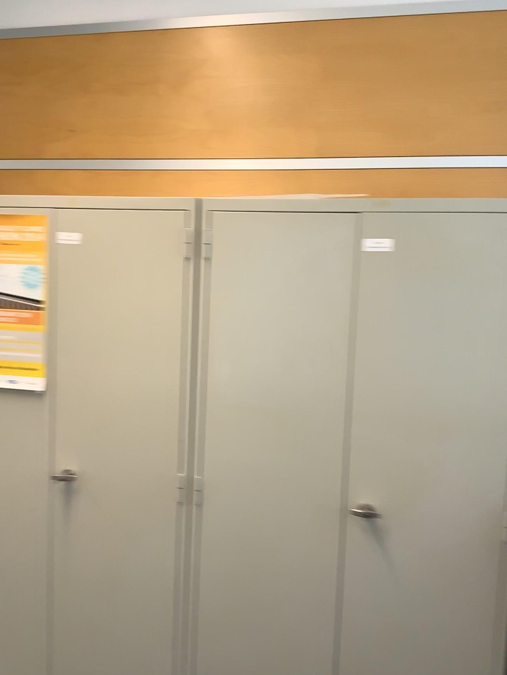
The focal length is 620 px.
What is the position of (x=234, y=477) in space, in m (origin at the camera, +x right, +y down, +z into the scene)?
(-0.06, 0.45, 2.00)

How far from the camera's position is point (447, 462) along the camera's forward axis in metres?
1.85

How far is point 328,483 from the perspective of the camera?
194cm

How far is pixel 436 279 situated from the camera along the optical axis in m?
1.82

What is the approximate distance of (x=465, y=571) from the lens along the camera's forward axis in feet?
6.12

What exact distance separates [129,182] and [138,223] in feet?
2.03

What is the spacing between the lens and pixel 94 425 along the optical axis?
2098mm

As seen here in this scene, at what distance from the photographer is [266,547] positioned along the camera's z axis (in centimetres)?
200

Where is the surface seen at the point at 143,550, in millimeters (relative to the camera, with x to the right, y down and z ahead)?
(-367, 715, 2092)

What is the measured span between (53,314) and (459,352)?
4.30ft

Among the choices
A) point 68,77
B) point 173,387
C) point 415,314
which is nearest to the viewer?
point 415,314

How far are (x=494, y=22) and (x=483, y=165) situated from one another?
50 centimetres

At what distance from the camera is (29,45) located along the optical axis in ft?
8.48

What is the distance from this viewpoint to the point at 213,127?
2.44m

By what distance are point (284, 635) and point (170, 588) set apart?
40 centimetres

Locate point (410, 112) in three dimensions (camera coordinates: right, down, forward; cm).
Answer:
(57, -83, 227)

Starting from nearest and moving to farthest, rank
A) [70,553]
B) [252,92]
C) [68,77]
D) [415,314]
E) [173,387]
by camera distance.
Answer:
1. [415,314]
2. [173,387]
3. [70,553]
4. [252,92]
5. [68,77]

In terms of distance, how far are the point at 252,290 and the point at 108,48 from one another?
51.7 inches

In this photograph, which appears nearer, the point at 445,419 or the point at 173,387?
the point at 445,419

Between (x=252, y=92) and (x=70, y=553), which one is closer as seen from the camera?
(x=70, y=553)

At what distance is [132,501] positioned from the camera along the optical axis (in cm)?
209

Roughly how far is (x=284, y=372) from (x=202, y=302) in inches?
13.5

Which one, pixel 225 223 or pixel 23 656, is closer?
pixel 225 223
